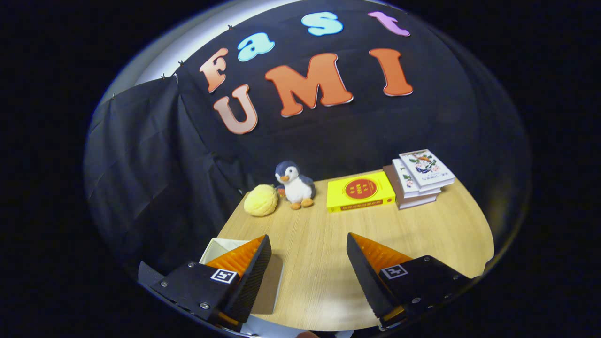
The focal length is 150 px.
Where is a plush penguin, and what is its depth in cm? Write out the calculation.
Location: (295, 184)
Opposite edges: (284, 190), (308, 177)
Size in the image = sqrt((308 - 284)^2 + (190 - 177)^2) = 27 px
True size: about 12.3 cm
Depth = focal length * true size / size in the image = 150 * 12.3 / 27 = 68.3 cm
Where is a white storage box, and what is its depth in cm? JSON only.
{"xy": [220, 246], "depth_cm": 40.0}
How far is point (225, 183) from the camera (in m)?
1.112
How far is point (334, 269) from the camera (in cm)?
36.3
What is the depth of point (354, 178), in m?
0.672
